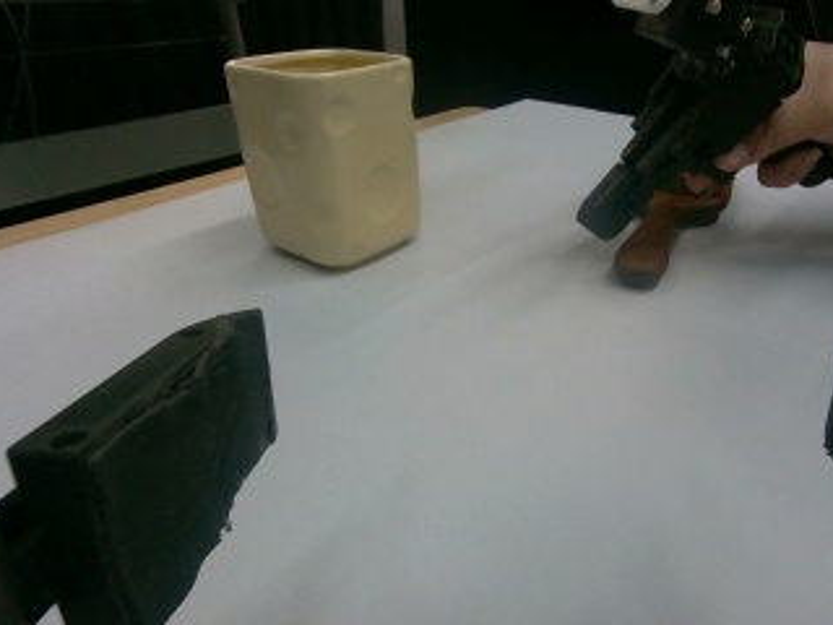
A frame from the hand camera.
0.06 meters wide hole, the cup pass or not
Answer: No
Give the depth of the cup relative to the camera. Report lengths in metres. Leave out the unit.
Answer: 0.292
